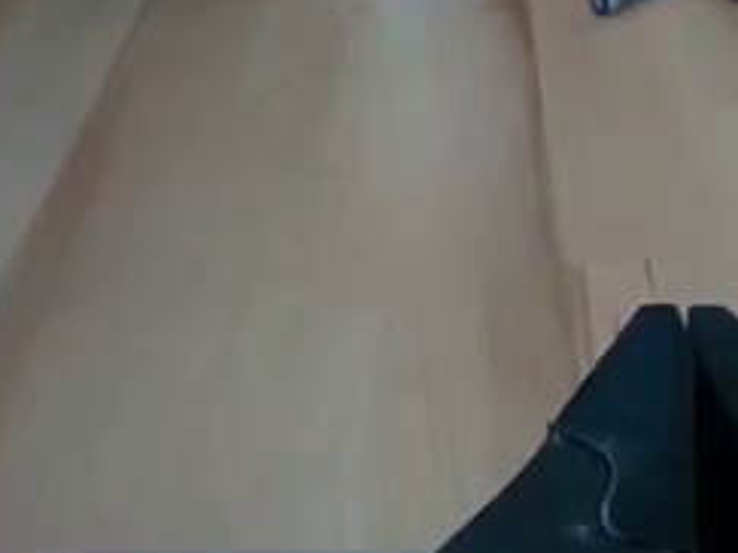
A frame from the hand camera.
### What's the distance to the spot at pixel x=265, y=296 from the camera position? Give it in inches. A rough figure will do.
10 in

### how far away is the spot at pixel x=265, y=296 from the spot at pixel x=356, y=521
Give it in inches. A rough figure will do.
3 in

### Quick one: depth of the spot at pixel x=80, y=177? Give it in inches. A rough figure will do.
12 in

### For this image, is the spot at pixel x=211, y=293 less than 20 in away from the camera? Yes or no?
yes

